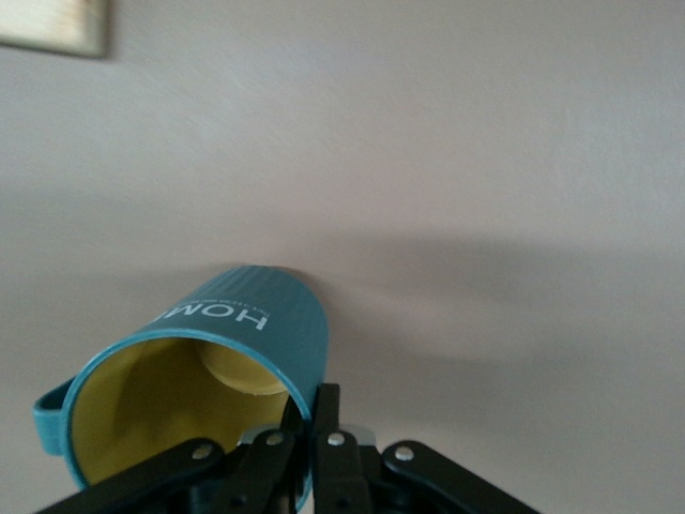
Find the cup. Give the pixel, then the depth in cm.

(x=203, y=375), 22.6 cm

